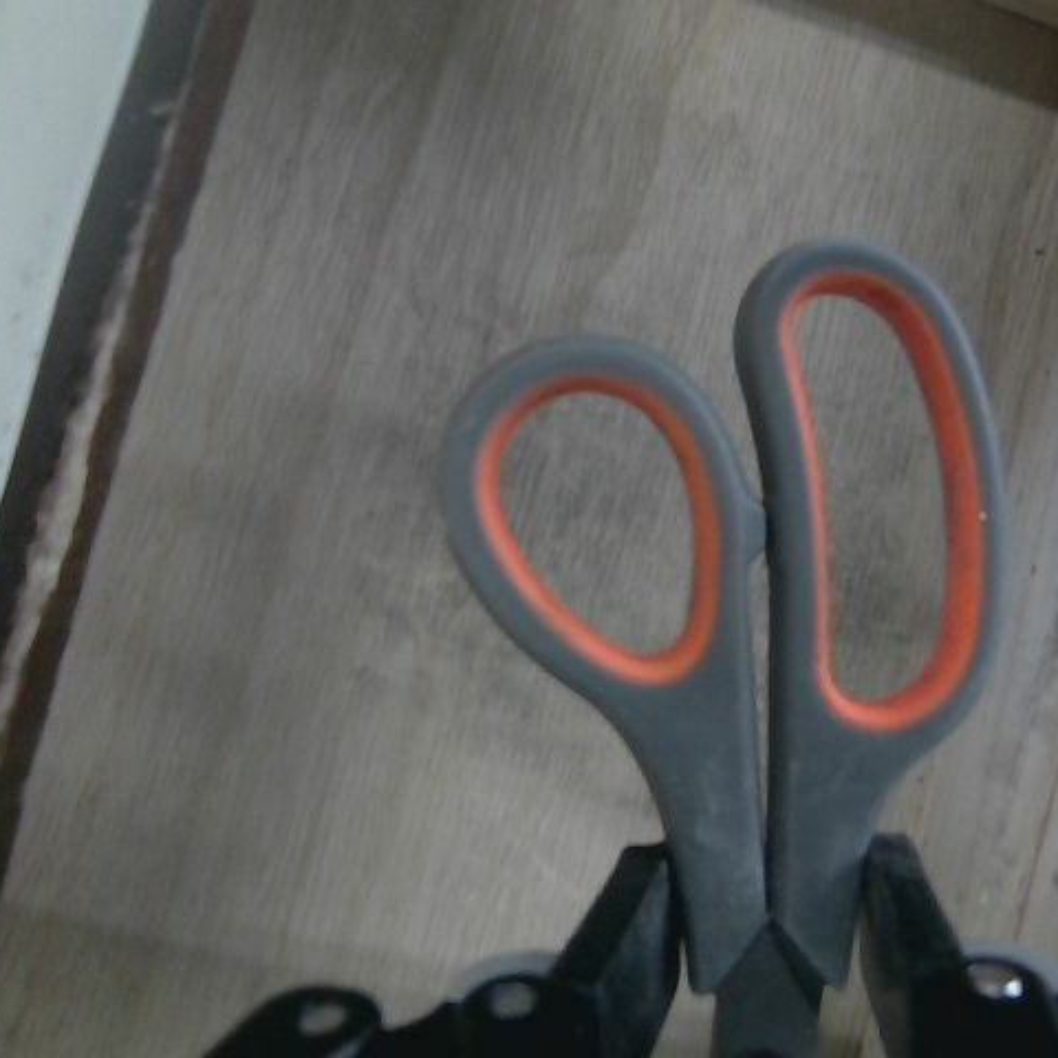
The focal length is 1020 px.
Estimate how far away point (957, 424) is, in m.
0.152
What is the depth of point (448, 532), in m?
0.142
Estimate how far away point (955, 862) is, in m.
0.228
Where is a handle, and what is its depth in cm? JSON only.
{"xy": [840, 750], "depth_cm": 14.5}
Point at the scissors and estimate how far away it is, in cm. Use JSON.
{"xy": [768, 891], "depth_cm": 14.7}
